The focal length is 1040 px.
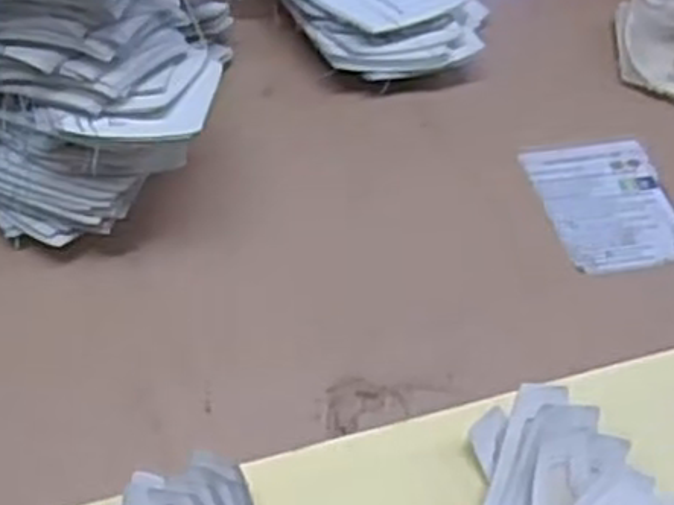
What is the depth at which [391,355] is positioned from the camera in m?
0.530

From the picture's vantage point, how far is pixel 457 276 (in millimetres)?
569

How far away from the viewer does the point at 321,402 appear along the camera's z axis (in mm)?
509

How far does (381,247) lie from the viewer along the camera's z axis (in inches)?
22.51

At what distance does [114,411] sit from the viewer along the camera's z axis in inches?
19.32

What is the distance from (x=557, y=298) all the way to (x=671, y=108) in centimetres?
16.3

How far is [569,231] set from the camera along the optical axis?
0.596 m

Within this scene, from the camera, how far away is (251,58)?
0.650 metres

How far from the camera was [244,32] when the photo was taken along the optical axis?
2.164 ft

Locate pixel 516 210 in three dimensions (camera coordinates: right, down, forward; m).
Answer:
(0.095, -0.023, 0.603)

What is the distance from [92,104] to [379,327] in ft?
0.601

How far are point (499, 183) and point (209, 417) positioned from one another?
22.5 centimetres

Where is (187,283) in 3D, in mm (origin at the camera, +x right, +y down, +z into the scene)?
(-79, 17, 543)

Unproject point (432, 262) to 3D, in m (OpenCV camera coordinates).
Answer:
(0.048, 0.005, 0.572)

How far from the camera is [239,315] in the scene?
53.4 centimetres
